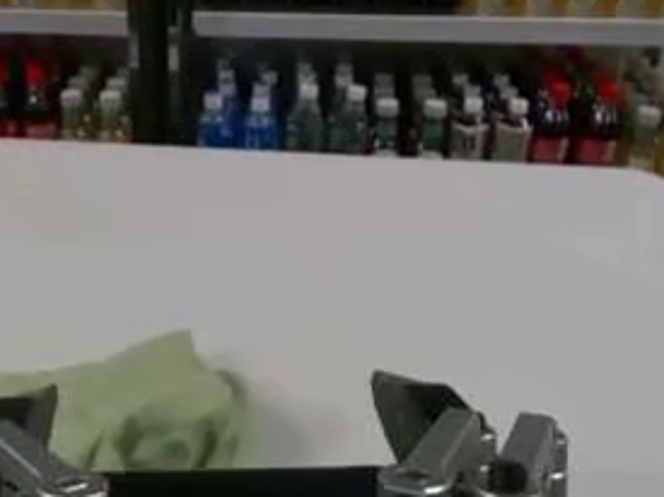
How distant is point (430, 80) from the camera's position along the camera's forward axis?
150.2 cm

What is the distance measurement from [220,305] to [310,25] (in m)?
0.913

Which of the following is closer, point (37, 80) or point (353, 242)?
point (353, 242)

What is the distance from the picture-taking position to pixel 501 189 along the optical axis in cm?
63.1

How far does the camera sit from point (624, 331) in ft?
1.598

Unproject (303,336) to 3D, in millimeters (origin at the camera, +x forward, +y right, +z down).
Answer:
(453, -18, 49)

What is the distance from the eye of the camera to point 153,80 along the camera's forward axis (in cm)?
125.3

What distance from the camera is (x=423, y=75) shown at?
1508mm

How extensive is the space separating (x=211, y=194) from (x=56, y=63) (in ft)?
3.255

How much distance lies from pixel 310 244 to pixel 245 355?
0.408 feet

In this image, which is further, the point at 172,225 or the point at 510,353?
the point at 172,225

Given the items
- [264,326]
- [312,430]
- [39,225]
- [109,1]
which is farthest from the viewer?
[109,1]

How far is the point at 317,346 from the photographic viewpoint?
44.6cm

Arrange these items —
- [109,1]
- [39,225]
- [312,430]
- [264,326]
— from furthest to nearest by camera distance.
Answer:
[109,1] > [39,225] > [264,326] > [312,430]

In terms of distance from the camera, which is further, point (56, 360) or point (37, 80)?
point (37, 80)

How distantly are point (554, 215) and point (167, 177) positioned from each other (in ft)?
0.928

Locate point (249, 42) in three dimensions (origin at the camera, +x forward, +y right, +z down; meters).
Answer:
(1.543, -0.162, -0.401)

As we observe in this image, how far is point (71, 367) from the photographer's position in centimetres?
40.1

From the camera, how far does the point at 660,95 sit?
4.864 ft

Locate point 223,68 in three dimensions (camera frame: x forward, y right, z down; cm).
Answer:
(151.2, -21.0, -34.4)

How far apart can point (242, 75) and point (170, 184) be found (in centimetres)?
96.5

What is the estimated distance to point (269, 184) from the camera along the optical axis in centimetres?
60.8

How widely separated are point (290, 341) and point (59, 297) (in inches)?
5.51
